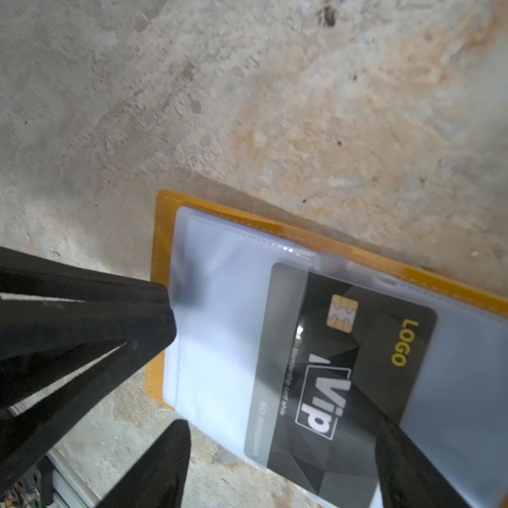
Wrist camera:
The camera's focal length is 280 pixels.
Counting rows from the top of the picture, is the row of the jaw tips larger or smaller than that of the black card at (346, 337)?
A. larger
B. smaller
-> A
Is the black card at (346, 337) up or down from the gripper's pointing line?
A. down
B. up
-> B
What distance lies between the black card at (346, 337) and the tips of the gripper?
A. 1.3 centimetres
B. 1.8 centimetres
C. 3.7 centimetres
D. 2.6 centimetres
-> C
